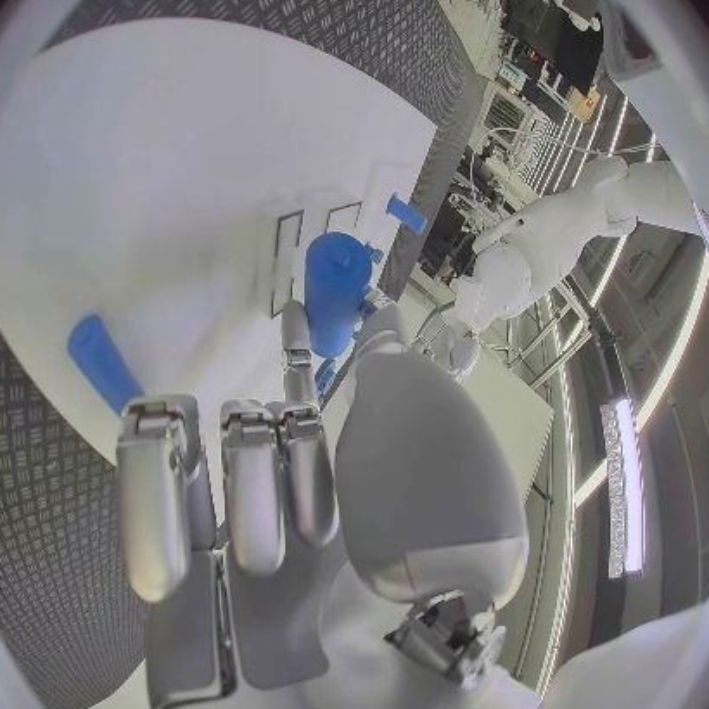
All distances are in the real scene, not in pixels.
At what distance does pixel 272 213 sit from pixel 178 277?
0.166 feet

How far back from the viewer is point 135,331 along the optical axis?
0.071 meters

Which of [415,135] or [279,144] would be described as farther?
[415,135]

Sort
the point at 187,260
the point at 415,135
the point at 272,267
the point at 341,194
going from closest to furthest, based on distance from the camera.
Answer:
the point at 187,260
the point at 272,267
the point at 341,194
the point at 415,135

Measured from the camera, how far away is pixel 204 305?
10.2 centimetres

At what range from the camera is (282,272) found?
131 millimetres

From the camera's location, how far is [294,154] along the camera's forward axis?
10.4 centimetres

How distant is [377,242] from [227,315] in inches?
8.40

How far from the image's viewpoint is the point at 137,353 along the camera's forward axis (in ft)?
0.246

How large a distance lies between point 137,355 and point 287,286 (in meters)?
0.092

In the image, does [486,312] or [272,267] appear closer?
[272,267]

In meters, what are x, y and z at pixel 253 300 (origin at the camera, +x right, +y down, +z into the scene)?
(-0.063, -0.028, 0.136)

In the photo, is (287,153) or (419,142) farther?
(419,142)

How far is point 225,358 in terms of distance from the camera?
0.451 ft

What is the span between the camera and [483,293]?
308 millimetres

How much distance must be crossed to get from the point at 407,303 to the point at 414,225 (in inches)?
42.42

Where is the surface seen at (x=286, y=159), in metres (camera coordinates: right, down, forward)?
(-0.034, -0.080, 0.101)

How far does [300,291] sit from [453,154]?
19.46 inches

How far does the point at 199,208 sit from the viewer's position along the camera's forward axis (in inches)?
2.97

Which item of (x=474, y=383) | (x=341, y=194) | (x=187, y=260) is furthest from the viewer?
(x=474, y=383)

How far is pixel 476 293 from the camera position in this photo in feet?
1.017

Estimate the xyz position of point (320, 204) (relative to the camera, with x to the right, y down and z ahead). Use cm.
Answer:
(-1.9, -7.0, 12.5)

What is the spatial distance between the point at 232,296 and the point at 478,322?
1.096 ft
